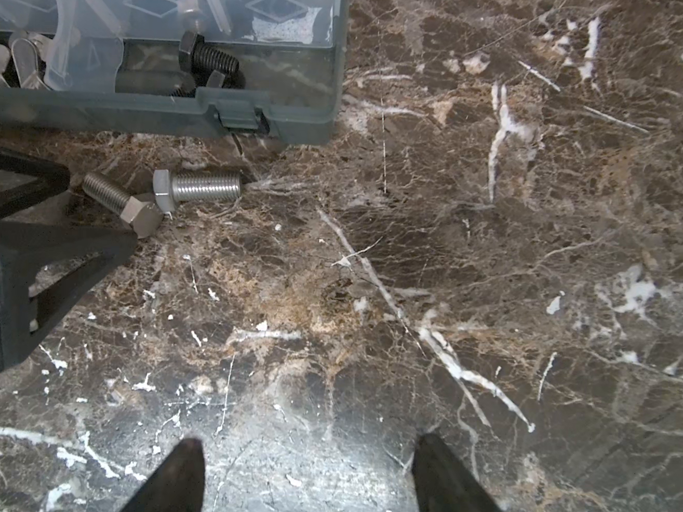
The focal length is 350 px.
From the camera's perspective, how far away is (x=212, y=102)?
0.18 m

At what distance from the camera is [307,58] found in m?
0.23

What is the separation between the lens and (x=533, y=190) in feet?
0.74

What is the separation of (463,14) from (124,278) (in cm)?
27.1

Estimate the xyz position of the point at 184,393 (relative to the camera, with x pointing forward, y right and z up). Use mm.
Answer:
(207, -97, -79)

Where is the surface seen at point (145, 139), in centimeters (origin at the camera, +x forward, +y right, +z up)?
(22.1, -13.1, 7.2)

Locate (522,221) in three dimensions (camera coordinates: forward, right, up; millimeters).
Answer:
(225, 109, 20)

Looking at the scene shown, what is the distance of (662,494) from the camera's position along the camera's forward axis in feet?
0.70

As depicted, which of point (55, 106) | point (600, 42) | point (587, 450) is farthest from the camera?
point (600, 42)

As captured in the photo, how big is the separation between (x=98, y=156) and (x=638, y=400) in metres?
0.36

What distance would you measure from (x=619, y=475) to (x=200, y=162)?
0.30 meters

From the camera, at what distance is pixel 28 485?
0.652 ft

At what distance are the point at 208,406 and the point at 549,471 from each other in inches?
7.91

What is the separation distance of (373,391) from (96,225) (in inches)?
7.96

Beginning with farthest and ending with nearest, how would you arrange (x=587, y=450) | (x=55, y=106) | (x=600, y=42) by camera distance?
(x=600, y=42)
(x=587, y=450)
(x=55, y=106)

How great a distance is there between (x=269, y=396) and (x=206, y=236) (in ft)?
0.33

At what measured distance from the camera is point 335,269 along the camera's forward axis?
21.8cm

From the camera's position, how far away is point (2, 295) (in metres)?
0.12

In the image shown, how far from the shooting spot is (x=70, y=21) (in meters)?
0.17

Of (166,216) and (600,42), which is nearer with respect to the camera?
(166,216)

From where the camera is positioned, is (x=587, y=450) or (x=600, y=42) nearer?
(x=587, y=450)

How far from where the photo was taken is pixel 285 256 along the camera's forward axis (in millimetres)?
217
